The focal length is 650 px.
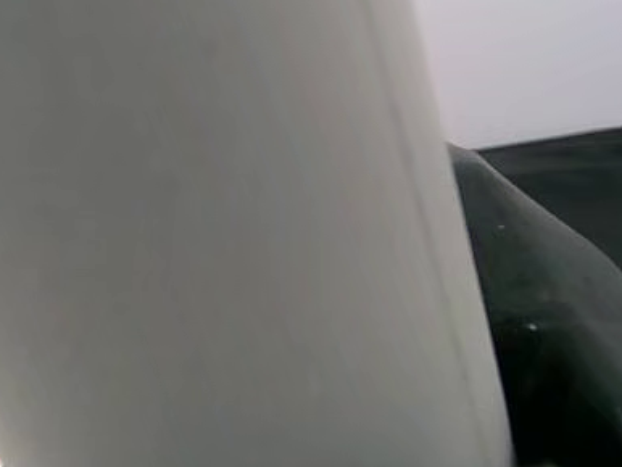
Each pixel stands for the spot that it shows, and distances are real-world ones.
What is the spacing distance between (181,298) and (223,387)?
0.010m

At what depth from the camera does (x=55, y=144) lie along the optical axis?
0.050 meters

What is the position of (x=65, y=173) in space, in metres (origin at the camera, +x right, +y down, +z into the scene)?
(-0.020, -0.005, 0.051)

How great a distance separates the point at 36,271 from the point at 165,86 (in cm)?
1.9

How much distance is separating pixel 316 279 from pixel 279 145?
0.040 feet

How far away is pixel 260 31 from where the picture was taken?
5.1 cm

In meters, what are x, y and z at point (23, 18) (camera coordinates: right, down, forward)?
(-0.022, -0.016, 0.046)

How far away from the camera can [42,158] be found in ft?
0.165

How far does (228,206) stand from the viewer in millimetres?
55

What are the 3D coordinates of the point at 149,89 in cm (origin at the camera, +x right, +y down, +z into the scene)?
(-1.3, -1.1, 5.0)

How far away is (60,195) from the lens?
0.052 metres

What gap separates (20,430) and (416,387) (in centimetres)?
3.9

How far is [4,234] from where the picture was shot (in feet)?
0.171

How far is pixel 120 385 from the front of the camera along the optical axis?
6.0 centimetres

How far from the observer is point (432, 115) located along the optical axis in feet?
0.212

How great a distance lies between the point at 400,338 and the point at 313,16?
0.030 metres

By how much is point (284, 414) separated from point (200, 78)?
0.032m

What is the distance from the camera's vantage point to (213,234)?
0.180ft
